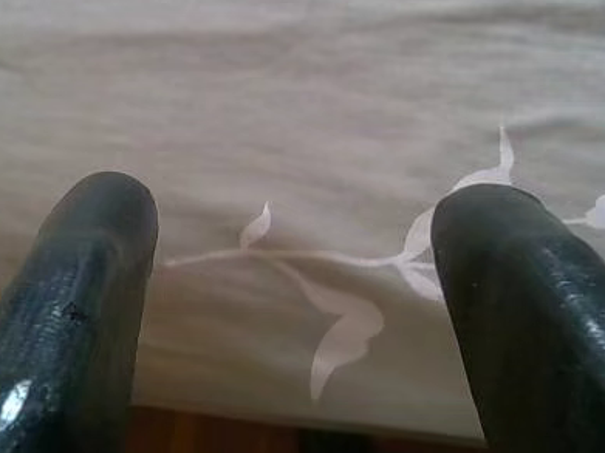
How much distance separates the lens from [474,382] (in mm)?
97

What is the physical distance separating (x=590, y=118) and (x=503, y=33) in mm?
52

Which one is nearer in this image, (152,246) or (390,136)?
(152,246)

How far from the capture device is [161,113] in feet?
0.887

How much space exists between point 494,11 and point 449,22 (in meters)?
0.021

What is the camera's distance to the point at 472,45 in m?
0.277

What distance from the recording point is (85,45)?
0.275m

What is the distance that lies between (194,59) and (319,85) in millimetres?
58

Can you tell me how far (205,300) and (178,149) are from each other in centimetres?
6.7

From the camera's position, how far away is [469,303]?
0.094 metres

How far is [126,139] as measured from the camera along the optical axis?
268 mm

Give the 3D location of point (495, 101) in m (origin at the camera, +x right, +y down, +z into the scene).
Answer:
(0.083, -0.055, 0.272)

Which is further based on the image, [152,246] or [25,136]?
[25,136]

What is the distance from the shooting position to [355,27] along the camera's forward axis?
27.9 centimetres

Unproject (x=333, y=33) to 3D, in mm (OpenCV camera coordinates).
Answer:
(14, -88, 278)

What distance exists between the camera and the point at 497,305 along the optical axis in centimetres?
8.4

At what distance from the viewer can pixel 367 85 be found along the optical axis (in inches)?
10.78

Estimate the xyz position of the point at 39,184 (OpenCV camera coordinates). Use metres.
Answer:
(-0.117, -0.018, 0.266)

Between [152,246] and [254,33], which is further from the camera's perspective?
[254,33]

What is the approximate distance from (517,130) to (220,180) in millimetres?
128

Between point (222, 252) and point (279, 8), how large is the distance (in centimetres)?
11.5
